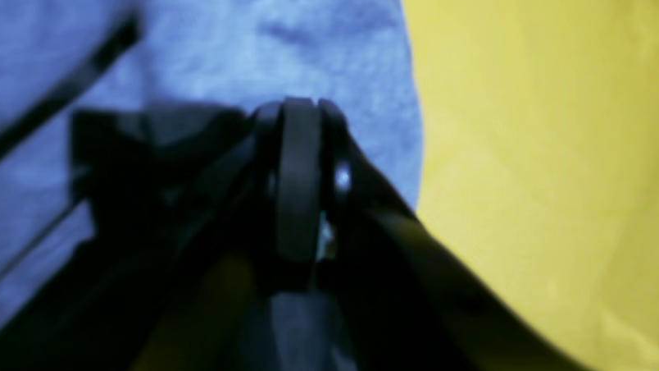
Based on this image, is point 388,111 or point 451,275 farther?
point 388,111

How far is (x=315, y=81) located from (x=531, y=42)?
0.099 meters

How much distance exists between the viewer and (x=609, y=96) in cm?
19.6

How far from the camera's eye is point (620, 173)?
199 mm

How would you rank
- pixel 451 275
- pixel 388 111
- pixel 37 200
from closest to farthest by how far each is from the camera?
pixel 451 275
pixel 37 200
pixel 388 111

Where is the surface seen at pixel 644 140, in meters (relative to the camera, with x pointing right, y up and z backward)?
(0.137, 0.020, -0.205)

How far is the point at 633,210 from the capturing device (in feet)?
0.661

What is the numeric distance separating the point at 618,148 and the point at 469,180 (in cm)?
8.0

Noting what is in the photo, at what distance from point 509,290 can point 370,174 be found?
0.352 ft

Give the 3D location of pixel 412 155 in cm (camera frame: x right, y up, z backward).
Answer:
(2.6, 1.0, -14.7)

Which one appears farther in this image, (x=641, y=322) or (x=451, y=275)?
(x=641, y=322)

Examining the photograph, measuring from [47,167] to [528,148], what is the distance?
6.39 inches

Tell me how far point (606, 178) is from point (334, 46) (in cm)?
13.5

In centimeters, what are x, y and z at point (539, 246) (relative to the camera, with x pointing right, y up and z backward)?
(8.0, -2.3, -17.9)

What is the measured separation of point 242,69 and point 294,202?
1.77 inches

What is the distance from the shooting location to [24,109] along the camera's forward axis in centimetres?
9.7

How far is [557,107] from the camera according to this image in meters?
0.183

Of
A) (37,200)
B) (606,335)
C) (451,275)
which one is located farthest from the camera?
(606,335)

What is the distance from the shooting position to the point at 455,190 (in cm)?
16.3

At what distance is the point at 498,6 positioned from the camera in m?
0.171

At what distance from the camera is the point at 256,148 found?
0.096m

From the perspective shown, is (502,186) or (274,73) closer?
(274,73)

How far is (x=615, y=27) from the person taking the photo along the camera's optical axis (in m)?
0.199
